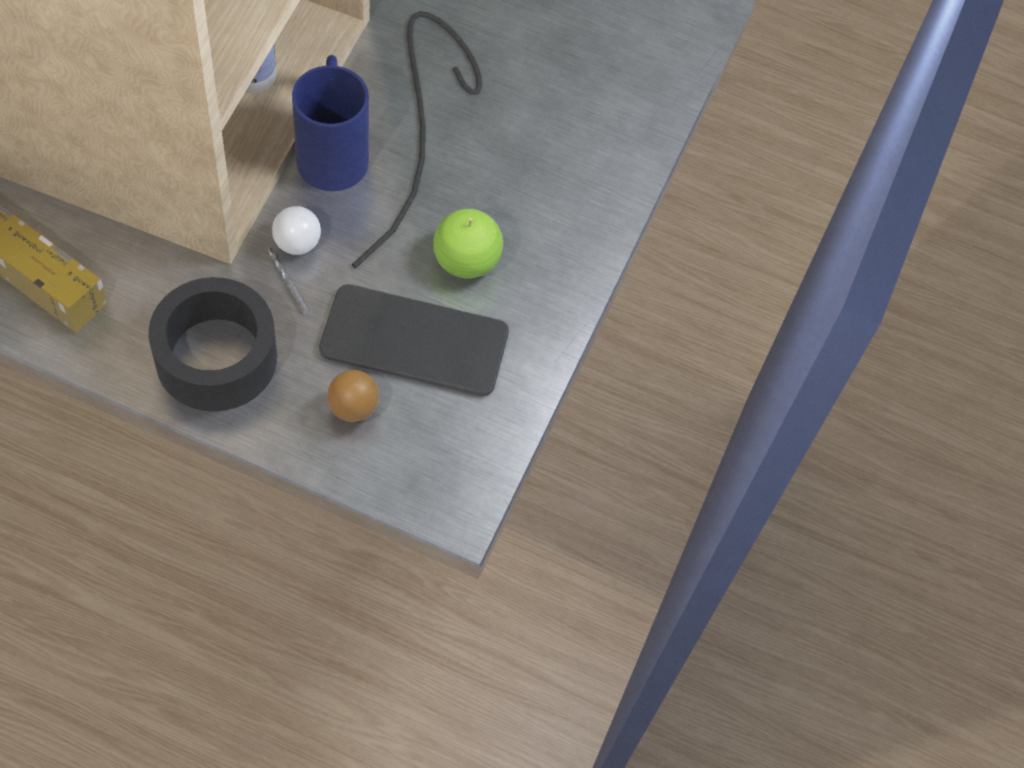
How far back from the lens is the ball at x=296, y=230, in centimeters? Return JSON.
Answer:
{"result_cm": 138}
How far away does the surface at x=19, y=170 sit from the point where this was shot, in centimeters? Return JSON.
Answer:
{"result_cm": 141}
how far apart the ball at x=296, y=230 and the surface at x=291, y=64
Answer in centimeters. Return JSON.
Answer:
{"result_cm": 21}
